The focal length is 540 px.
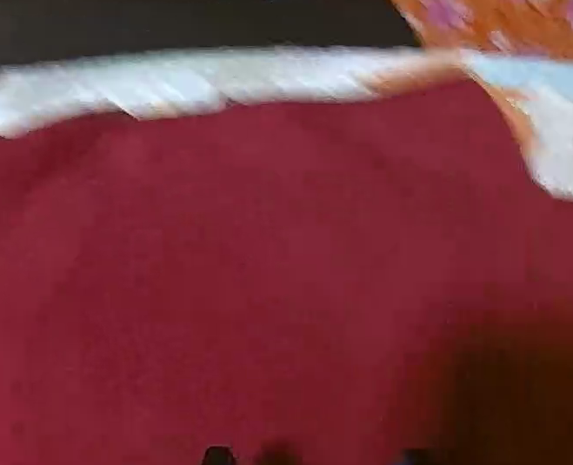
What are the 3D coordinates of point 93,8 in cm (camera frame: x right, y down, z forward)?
(-15.7, -19.0, 39.7)

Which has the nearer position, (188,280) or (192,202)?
(188,280)

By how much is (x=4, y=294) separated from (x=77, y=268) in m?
0.037

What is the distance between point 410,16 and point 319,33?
0.216 feet

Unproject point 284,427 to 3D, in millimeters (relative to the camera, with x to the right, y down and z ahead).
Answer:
(-1, 61, 163)

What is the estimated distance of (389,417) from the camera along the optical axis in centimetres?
16.0

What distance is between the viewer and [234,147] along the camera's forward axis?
256 mm

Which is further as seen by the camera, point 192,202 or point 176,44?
point 176,44

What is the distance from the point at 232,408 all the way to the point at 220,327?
0.032 m

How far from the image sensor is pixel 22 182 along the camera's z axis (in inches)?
10.40

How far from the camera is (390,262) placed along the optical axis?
200 mm

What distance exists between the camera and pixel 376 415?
0.528 feet

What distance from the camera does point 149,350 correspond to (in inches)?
7.33

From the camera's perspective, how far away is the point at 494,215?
0.214m

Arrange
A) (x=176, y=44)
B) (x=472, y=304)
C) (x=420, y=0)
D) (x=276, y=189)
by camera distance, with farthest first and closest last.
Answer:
(x=176, y=44)
(x=420, y=0)
(x=276, y=189)
(x=472, y=304)

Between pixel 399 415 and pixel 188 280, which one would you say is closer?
pixel 399 415

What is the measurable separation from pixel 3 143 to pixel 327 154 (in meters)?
0.198

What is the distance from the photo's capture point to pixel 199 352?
0.603 feet

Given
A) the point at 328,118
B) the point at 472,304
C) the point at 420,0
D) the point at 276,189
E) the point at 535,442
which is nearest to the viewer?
the point at 535,442

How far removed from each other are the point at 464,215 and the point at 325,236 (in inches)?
2.30

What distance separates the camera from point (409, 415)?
0.160 meters

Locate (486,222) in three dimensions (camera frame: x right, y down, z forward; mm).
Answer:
(82, -6, 212)

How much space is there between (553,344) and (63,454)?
0.586 ft
